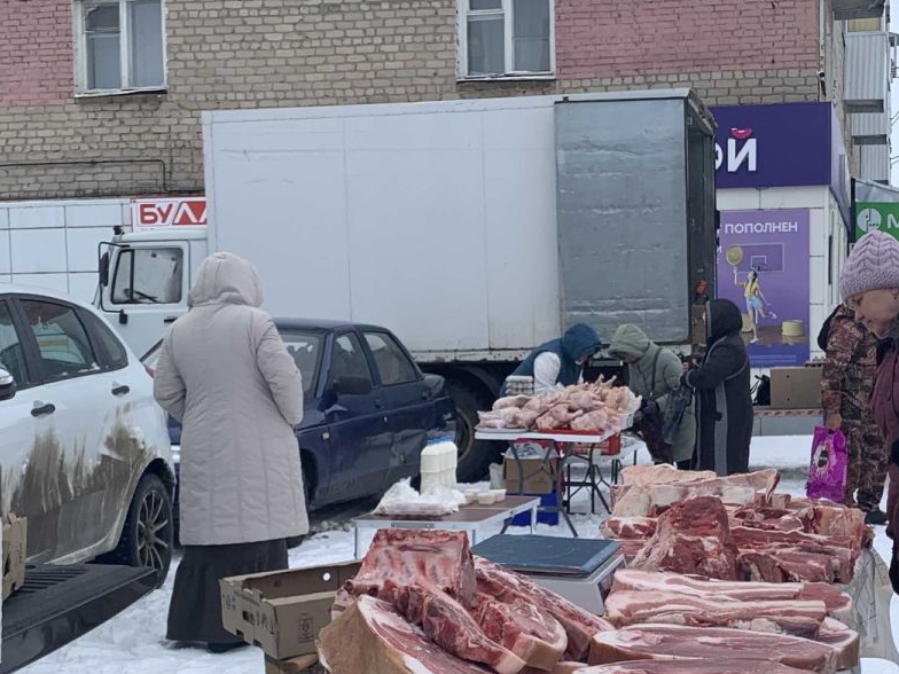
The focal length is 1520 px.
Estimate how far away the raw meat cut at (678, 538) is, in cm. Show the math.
Edge pixels: (630, 563), (737, 563)
Real span ≈ 31.4 cm
Span in the image = 737 − 630 = 107 px
Distance = focal length × real span ÷ span in the image = 1520 × 31.4 ÷ 107 = 446.1 cm
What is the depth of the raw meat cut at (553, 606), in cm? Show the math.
Edge pixels: (474, 555), (607, 627)
Real span ≈ 32.3 cm
Span in the image = √((607 − 474)² + (627 − 555)²) = 151 px
Distance = focal length × real span ÷ span in the image = 1520 × 32.3 ÷ 151 = 325.1 cm
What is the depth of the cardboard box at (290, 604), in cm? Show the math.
Edge pixels: (220, 587), (359, 568)
Real span ≈ 36.5 cm
Span in the image = √((359 − 220)² + (587 − 568)²) = 140 px
Distance = focal length × real span ÷ span in the image = 1520 × 36.5 ÷ 140 = 396.3 cm
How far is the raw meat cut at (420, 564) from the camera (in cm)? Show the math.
Edge pixels: (348, 584), (477, 587)
Real span ≈ 26.2 cm
Span in the image = √((477 − 348)² + (587 − 584)²) = 129 px
Distance = focal length × real span ÷ span in the image = 1520 × 26.2 ÷ 129 = 308.7 cm
